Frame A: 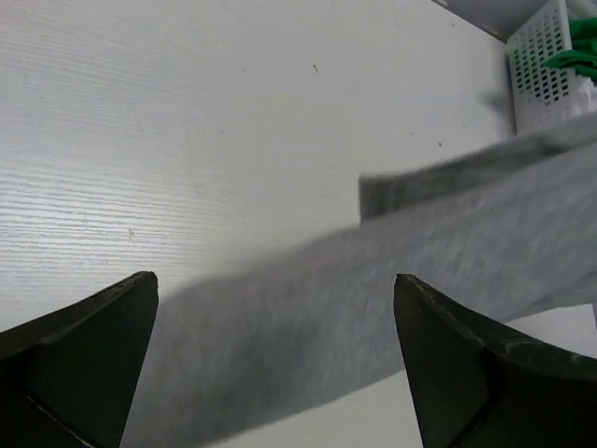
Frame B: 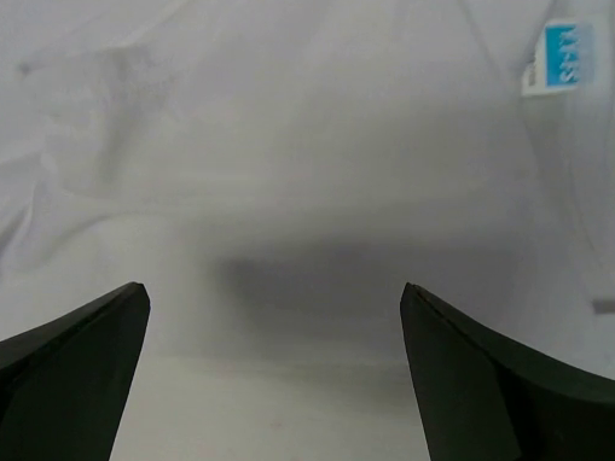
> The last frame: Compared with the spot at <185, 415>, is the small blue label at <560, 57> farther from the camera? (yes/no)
No.
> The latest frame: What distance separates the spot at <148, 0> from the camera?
Around 19.3 cm.
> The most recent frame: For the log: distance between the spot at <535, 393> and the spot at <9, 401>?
Around 8.3 cm.
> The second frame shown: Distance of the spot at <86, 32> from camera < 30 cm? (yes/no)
Yes.
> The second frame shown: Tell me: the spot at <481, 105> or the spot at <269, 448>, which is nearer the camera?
The spot at <481, 105> is nearer.
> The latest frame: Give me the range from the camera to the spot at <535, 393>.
I'd estimate 7.0 cm.
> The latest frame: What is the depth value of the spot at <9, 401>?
It's roughly 7.5 cm from the lens.
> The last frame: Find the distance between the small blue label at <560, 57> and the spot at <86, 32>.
Close to 18.9 cm.
